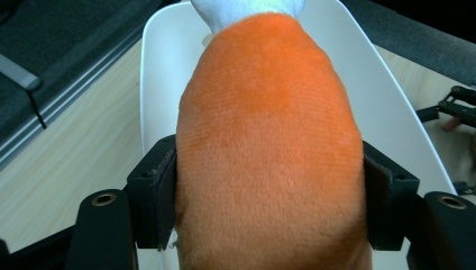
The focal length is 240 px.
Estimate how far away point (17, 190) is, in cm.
28.4
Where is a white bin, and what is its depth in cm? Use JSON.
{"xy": [386, 106], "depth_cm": 19.7}
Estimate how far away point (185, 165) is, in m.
0.077
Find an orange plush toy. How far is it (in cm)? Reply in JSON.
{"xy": [267, 146], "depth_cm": 6.7}
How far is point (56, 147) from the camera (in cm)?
30.6
